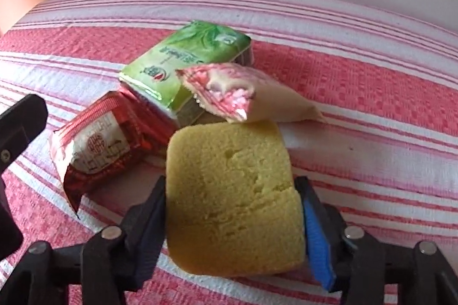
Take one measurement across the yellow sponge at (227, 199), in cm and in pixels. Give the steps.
Actual span ≈ 5.3 cm
Endpoints: (166, 203), (299, 195)
Apparent span = √((299 − 166)² + (203 − 195)²) = 133 px
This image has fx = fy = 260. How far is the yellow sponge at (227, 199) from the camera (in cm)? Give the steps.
Distance = focal length × actual span / apparent span = 260 × 5.3 / 133 = 10.4 cm
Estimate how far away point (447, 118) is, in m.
0.142
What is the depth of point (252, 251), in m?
0.089
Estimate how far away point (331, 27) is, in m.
0.213
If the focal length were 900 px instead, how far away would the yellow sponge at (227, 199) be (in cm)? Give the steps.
Distance = focal length × actual span / apparent span = 900 × 5.3 / 133 = 35.9 cm
